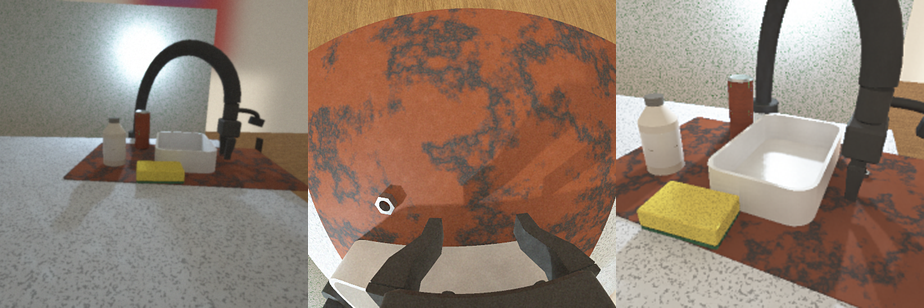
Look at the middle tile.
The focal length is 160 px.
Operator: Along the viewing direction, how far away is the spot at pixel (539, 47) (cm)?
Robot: 9.8 cm
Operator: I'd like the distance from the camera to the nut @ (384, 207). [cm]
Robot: 12.5 cm
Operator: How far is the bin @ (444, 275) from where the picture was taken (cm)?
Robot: 10.7 cm
